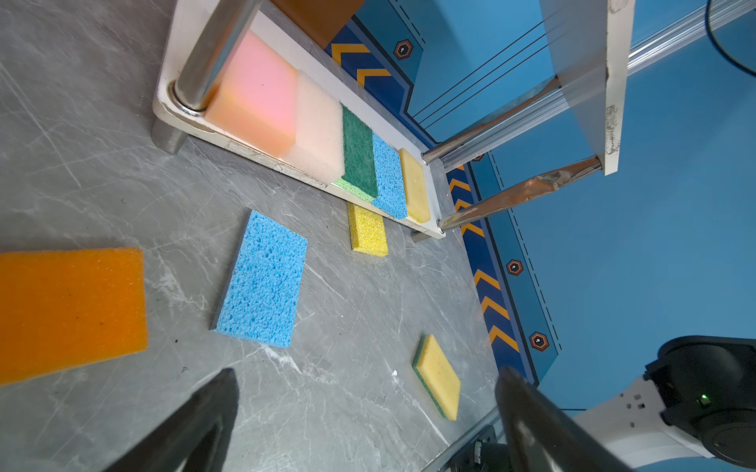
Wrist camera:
Along the gripper's axis, how far is the orange sponge at (69,305) ahead of the jaws (metres)? Just the number.
=> 0.071
what's the side-to-side gap from the fingers to the orange sponge at (69,305)
Report lengths in metres. Just the number. Count right as positive.
=> -0.187
